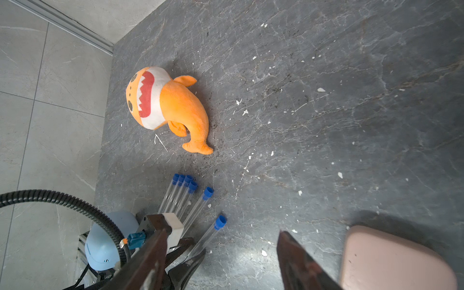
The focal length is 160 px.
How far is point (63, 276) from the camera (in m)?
0.561
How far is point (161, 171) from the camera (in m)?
0.388
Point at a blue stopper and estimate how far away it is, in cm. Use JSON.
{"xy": [221, 220], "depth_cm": 27.1}
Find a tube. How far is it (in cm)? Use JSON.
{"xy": [173, 182], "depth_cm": 34.5}
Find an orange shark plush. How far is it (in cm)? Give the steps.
Location: (162, 102)
Edges: (130, 81), (208, 124)
Apparent size = sqrt((208 - 130)**2 + (124 - 81)**2) = 89 px
True size ~ 18.0 cm
Distance from the camera = focal length * true size / apparent size = 160 * 18.0 / 89 = 32.4 cm
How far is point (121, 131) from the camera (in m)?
0.531
